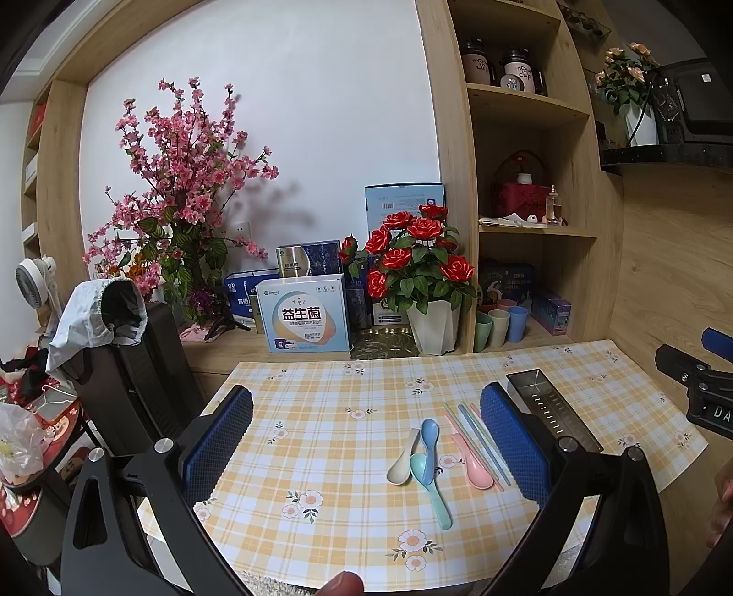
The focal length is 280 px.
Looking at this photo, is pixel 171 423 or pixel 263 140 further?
pixel 263 140

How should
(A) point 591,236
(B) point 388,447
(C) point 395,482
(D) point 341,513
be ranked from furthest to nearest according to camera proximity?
(A) point 591,236 > (B) point 388,447 > (C) point 395,482 > (D) point 341,513

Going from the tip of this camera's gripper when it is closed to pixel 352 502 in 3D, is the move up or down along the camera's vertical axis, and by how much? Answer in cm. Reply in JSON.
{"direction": "down", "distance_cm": 27.3}

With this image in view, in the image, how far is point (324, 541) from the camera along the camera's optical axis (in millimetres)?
293

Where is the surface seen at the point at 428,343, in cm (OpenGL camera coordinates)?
(18.3, -11.1, -79.4)

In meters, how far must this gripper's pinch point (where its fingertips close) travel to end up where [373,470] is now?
0.383

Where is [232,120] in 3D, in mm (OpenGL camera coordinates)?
(-553, 770, -900)

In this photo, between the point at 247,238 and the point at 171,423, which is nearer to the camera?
the point at 171,423

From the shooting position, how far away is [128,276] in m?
0.889

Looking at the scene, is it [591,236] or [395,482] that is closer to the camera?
[395,482]

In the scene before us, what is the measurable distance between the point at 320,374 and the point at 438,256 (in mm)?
420

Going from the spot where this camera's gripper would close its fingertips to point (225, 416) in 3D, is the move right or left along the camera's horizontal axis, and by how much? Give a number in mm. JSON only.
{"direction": "left", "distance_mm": 51}

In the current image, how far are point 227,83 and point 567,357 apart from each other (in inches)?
64.21

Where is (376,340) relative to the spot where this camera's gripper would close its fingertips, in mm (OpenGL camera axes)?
(40, -85, -804)

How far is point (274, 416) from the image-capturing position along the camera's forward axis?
0.570m

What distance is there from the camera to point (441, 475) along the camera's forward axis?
0.396 metres

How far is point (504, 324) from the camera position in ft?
2.576

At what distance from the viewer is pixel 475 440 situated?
45.9 centimetres

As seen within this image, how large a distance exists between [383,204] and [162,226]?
2.755ft

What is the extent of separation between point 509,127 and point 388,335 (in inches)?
35.58

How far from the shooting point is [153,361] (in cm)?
64.4

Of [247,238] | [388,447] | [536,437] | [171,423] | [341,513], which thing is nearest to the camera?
[536,437]

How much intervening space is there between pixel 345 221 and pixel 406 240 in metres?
0.461

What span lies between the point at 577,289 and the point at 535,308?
0.748ft

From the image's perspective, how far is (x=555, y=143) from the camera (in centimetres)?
70.3

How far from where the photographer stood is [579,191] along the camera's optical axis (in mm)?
649

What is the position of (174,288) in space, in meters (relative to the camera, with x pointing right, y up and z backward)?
(-0.798, 0.070, -0.988)
